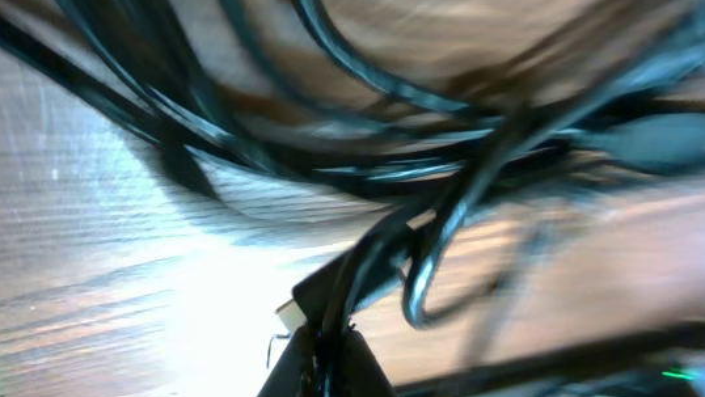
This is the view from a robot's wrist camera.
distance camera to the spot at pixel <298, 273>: 5.9 inches.
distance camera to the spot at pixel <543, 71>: 4.2 inches.
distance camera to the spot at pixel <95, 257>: 4.5 inches.
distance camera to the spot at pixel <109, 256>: 4.5 inches.
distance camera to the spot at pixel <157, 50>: 3.0 inches.
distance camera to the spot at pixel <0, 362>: 5.7 inches.
